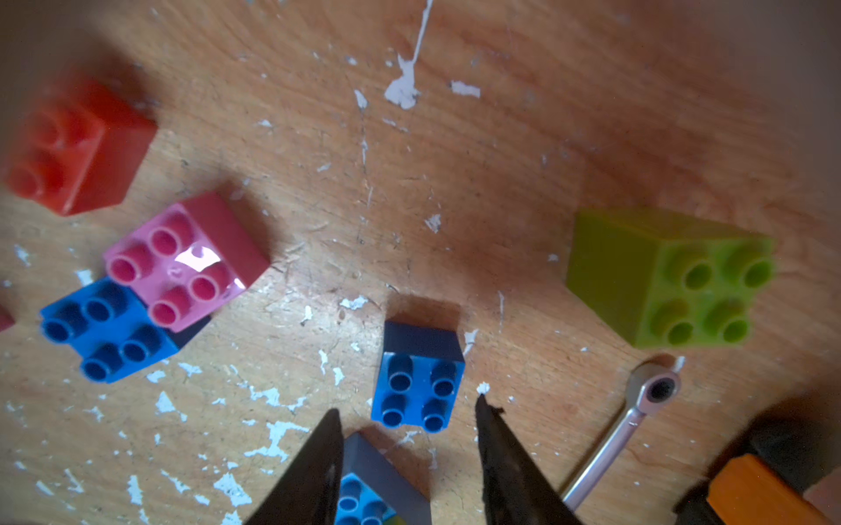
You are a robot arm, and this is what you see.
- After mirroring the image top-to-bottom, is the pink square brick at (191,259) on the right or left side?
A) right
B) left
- B) left
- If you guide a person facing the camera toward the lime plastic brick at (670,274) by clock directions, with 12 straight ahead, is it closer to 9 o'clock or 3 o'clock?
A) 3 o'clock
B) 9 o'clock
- B) 9 o'clock
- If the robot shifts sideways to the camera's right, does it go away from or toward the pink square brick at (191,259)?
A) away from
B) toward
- A) away from
